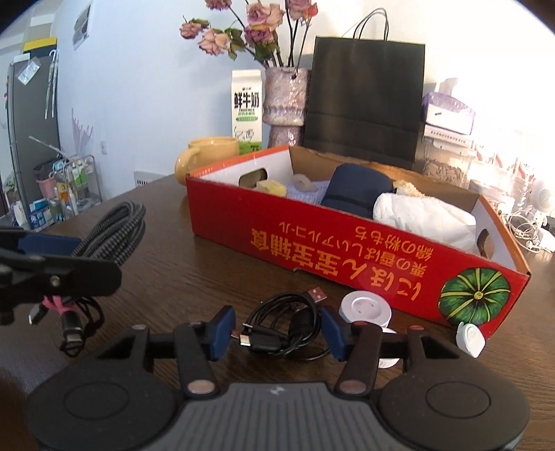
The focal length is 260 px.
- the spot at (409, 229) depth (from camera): 8.2 in
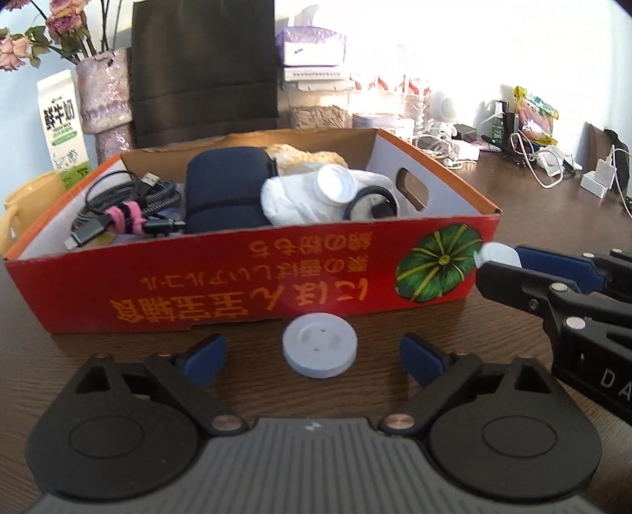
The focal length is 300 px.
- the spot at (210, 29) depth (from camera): 13.5 in
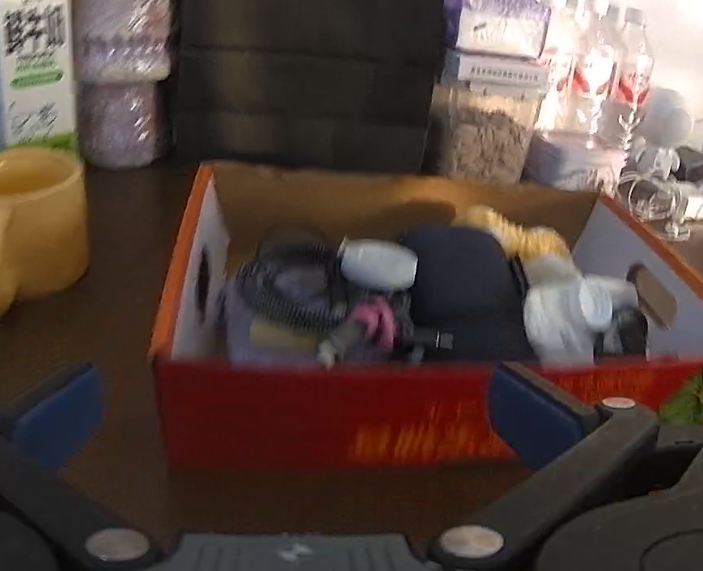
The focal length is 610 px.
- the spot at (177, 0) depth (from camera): 20.8 in
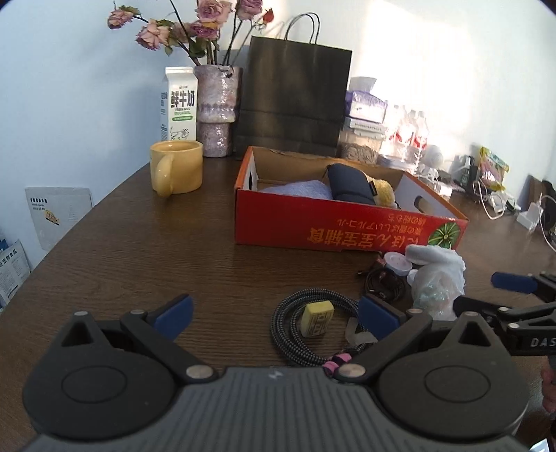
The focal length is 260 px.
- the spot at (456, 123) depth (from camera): 27.4 in
